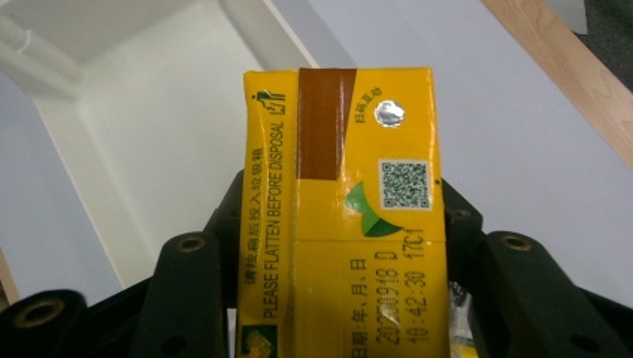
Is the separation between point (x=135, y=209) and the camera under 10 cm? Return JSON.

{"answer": false}

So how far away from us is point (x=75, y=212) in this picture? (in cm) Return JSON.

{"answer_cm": 28.5}

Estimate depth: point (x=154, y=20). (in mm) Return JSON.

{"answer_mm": 314}

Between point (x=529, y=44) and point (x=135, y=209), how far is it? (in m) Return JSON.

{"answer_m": 0.411}

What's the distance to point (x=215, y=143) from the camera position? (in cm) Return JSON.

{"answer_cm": 29.1}

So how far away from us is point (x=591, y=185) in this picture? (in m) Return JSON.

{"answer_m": 0.271}

